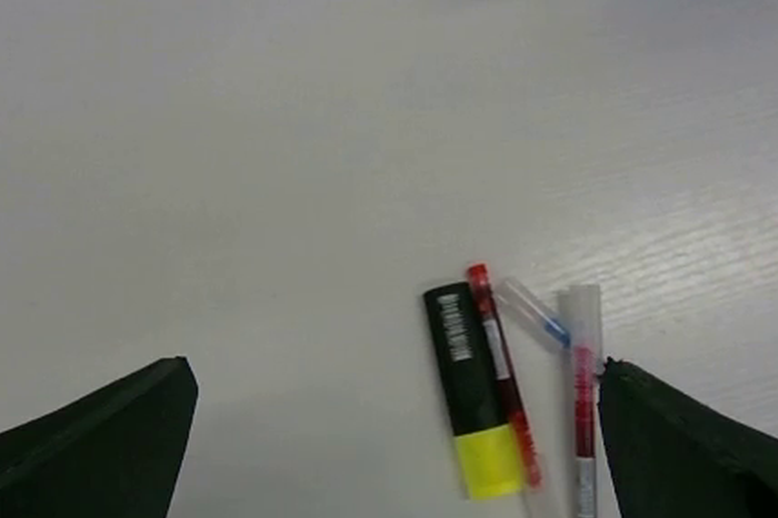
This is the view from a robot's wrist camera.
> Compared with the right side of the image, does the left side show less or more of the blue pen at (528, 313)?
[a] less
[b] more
[a]
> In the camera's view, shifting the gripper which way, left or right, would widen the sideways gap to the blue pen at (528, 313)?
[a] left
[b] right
[a]
